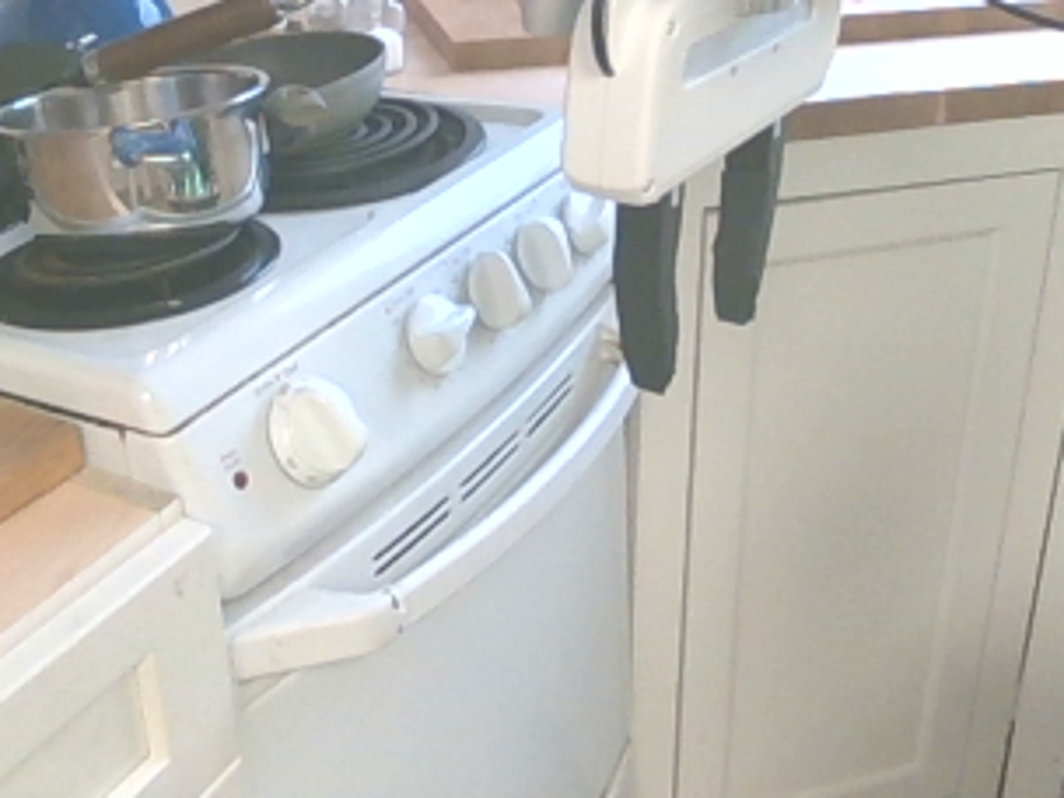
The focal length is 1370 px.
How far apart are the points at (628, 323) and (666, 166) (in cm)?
9.0
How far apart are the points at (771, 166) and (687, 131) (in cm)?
12.0
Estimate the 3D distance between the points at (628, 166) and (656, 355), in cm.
11.1
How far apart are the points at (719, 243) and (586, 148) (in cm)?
16.3
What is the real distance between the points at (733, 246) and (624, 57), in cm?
18.1
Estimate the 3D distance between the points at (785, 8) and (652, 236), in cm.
12.1
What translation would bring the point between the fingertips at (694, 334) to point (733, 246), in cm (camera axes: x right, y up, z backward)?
2.2, 3.9, -2.0
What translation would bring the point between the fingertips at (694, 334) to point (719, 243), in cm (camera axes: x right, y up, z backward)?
1.6, 4.1, -2.4
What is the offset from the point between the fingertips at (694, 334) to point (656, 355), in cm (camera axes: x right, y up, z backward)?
-2.5, -0.6, 4.4
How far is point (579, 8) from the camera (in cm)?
49.0
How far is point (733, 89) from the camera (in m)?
0.541
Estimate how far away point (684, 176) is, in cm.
53.6
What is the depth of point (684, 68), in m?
0.505
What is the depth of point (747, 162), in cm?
61.5
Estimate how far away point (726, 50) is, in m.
0.530
